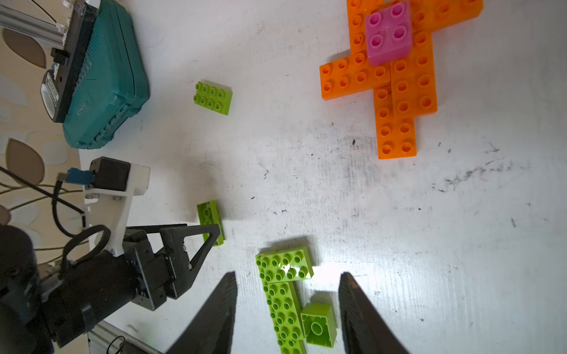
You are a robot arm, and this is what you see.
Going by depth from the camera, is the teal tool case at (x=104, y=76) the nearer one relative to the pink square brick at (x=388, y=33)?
no

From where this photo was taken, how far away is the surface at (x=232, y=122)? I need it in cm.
I'd estimate 28.7 cm.

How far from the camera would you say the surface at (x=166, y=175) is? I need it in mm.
Its depth is about 362 mm.

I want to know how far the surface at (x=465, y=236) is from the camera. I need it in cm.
The surface at (x=465, y=236) sits about 17.6 cm away.

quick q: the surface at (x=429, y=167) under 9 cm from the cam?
no

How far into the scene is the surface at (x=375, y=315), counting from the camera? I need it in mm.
The camera is 71 mm from the surface at (x=375, y=315).

